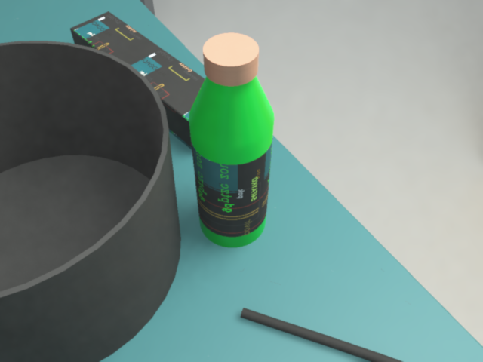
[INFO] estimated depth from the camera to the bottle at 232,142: 11 inches
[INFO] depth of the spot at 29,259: 14 inches
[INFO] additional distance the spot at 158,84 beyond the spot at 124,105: 3 inches
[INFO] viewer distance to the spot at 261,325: 13 inches
